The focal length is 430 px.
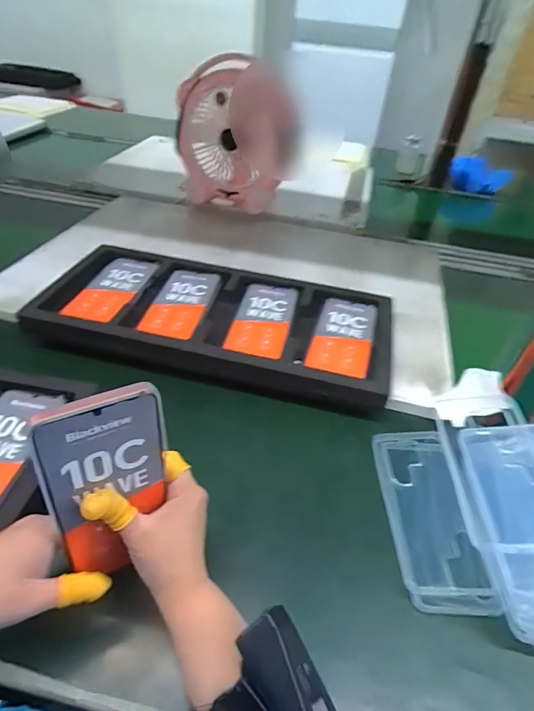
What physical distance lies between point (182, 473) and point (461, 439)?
30.8cm

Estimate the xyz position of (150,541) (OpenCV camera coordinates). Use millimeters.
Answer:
(-83, 133, 309)

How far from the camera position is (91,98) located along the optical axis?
2.41 meters

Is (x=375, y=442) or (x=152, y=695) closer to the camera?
(x=152, y=695)

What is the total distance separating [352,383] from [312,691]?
0.31m

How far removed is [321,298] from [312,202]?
444mm

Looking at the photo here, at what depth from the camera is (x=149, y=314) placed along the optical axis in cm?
58.1

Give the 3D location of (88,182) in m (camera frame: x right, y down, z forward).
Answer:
(-0.420, -0.408, 1.017)

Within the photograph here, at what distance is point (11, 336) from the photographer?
0.59 meters

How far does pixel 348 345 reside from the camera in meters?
0.57

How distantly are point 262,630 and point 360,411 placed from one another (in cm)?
30.3

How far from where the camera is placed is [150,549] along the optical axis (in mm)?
307

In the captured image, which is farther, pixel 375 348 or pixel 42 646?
pixel 375 348

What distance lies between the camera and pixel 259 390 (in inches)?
21.38

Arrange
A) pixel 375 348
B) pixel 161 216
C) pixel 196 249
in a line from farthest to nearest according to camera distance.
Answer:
1. pixel 161 216
2. pixel 196 249
3. pixel 375 348

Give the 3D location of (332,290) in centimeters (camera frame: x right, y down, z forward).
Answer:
(10.1, -10.0, 66.8)

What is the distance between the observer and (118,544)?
33.8cm

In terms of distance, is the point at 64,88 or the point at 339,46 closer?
the point at 339,46

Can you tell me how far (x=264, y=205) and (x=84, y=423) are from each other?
77.1 cm

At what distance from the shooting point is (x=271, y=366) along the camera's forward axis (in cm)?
51.3

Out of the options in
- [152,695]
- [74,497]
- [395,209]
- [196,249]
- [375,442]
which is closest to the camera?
[74,497]

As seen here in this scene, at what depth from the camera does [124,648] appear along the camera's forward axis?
34.4 cm

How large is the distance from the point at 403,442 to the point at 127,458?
1.069 feet
